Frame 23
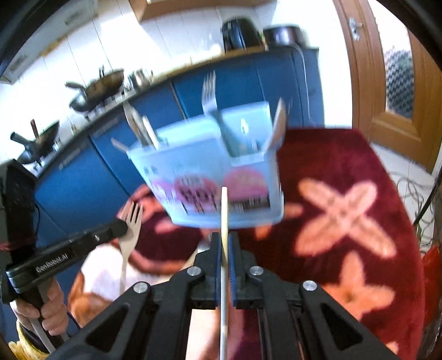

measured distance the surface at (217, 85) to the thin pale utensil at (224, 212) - 74cm
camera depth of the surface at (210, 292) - 6cm
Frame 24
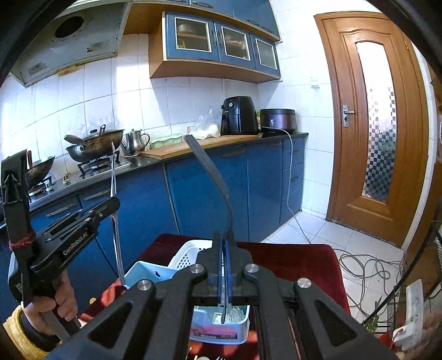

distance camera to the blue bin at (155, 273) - 25cm
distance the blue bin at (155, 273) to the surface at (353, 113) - 149cm
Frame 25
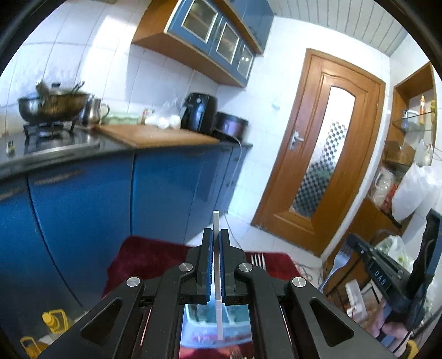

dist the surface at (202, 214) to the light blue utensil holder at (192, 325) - 111cm
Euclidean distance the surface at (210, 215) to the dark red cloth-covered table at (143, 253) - 106cm
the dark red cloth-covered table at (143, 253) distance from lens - 42cm
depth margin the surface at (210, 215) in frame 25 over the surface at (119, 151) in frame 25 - 102cm
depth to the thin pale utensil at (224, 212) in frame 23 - 13cm
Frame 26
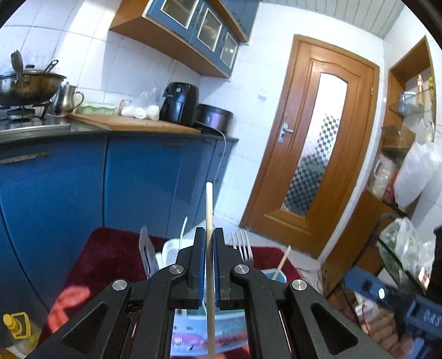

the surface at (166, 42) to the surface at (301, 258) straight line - 198cm
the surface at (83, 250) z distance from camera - 31cm
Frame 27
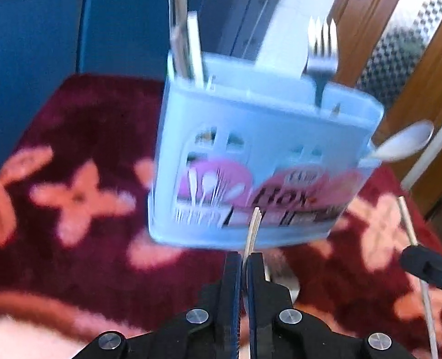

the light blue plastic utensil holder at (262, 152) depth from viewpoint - 18cm
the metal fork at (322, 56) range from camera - 21cm
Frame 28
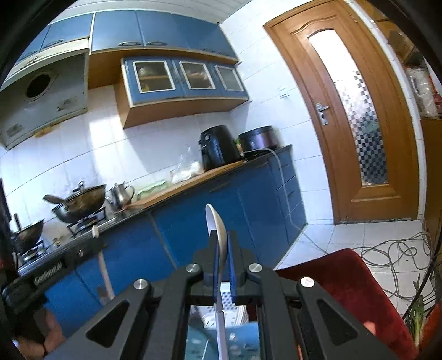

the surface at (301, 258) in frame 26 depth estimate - 145cm
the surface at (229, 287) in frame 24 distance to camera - 7cm
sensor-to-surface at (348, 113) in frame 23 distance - 111cm
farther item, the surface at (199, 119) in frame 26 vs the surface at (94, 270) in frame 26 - the surface at (199, 119) in frame 26
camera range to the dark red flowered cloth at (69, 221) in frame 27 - 22cm
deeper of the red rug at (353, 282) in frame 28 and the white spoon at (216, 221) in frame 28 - the red rug
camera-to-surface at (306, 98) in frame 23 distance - 110cm
